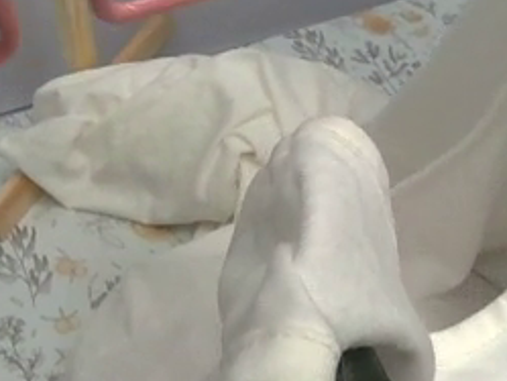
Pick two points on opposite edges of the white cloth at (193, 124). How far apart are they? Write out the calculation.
True span ~ 12.0 cm
Edges: (186, 55), (203, 221)
Span in the image = sqrt((203 - 186)**2 + (221 - 55)**2) = 167 px
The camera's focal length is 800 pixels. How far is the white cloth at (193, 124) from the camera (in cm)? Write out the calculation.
Distance = focal length * true span / span in the image = 800 * 12.0 / 167 = 57.5 cm
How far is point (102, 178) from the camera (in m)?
0.576
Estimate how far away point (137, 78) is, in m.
0.567
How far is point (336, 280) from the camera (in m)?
0.126
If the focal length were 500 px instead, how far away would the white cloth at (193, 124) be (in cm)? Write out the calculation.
Distance = focal length * true span / span in the image = 500 * 12.0 / 167 = 35.9 cm
